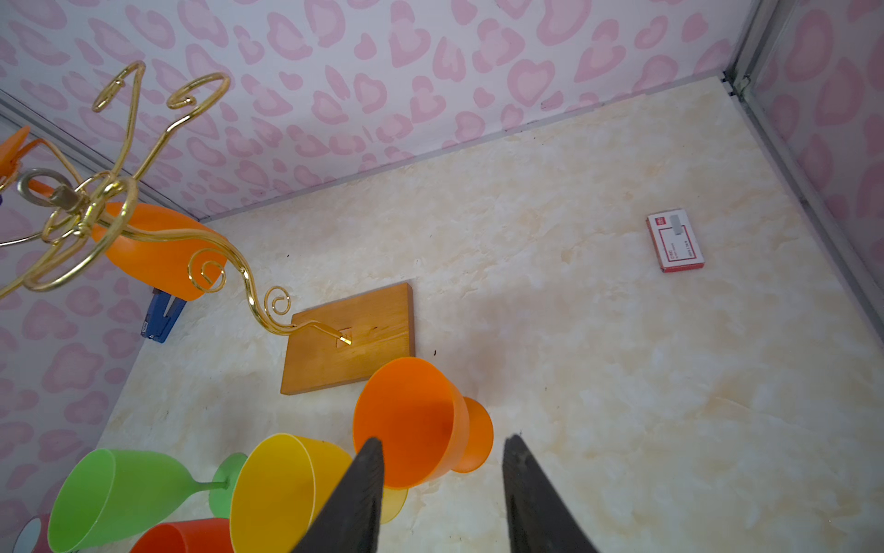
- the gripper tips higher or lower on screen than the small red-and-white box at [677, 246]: lower
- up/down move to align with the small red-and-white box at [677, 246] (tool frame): 0.042 m down
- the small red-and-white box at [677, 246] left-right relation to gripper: right
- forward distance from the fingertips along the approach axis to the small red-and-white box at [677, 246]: 0.276 m
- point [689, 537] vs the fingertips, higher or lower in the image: lower
